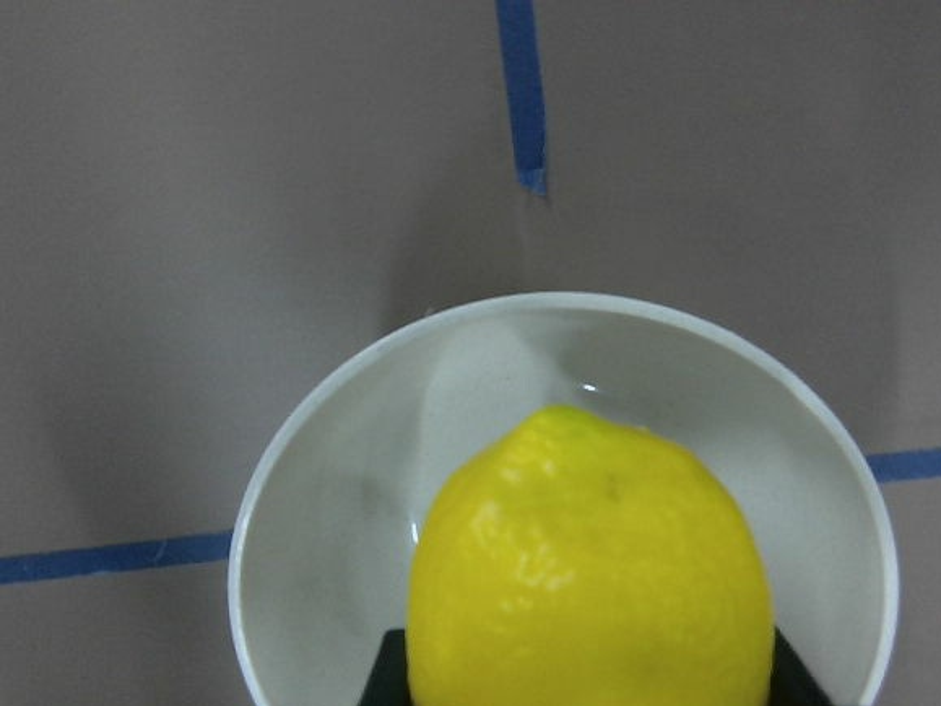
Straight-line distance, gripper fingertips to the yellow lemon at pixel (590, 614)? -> About 3.7 centimeters straight-line.
